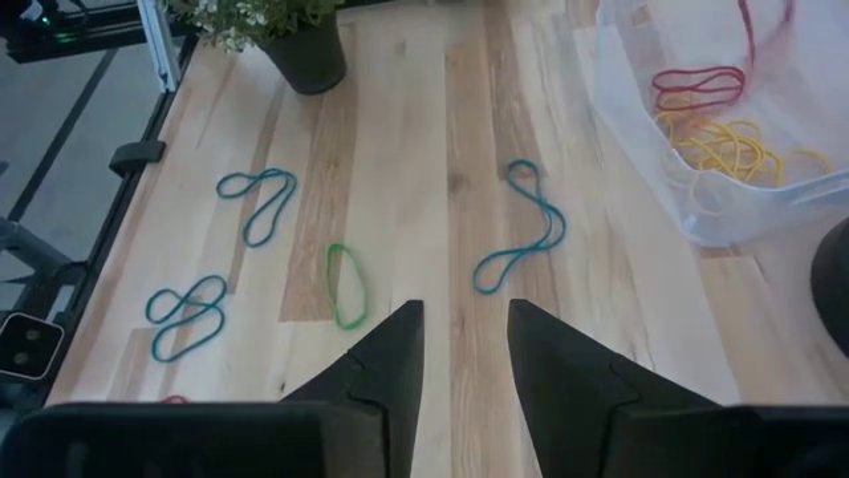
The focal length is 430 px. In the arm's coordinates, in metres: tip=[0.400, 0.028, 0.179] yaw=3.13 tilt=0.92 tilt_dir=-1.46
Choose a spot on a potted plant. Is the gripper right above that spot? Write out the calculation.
Potted plant: at (284, 25)
Spot straight below the gripper: (490, 427)
Error right in the picture ≈ -0.151 m
Error up in the picture ≈ 0.307 m
Picture right, in the arm's axes = (cos(yaw), sin(yaw)) = (cos(3.13), sin(3.13)) = (-1.000, 0.012)
Picture up, in the arm's axes = (-sin(yaw), cos(yaw)) = (-0.012, -1.000)
Move = error right × picture right + error up × picture up = -0.151 × (-1.000, 0.012) + 0.307 × (-0.012, -1.000) = (0.147, -0.309) m
Goal = tip + move = (0.400, 0.028) + (0.147, -0.309) = (0.547, -0.281) m
Distance to move = √(0.147² + (-0.309)²) = 0.342 m
Lined up (within 0.02 m)? 0.342 ≥ 0.02, so no
